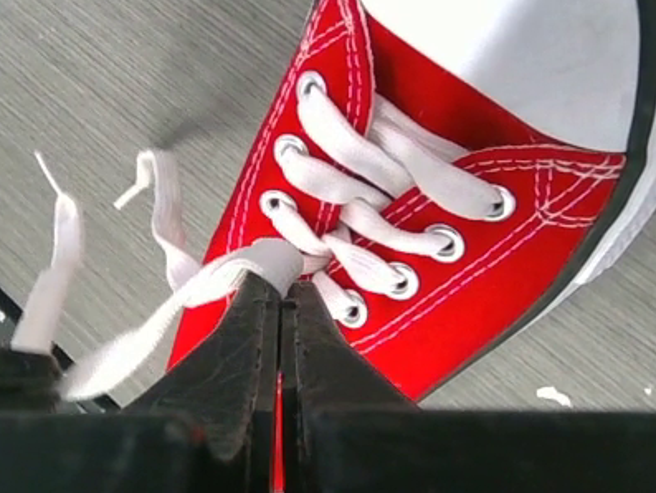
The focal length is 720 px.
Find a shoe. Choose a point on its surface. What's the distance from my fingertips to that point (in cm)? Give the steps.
Where the fingertips would meet: pixel (281, 285), depth ≈ 14.9 cm
Shoe: pixel (480, 128), depth ≈ 14.7 cm
Forward = object depth - fingertip depth = 14.7 - 14.9 = -0.2 cm
Right of the fingertips ≈ 4.1 cm
Down from the fingertips ≈ -3.3 cm
Distance = √(forward² + right² + down²) = √((-0.2)² + 4.1² + (-3.3)²) = 5.3 cm
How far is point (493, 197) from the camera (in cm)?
14.8
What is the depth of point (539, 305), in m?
0.168
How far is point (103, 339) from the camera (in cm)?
35.1
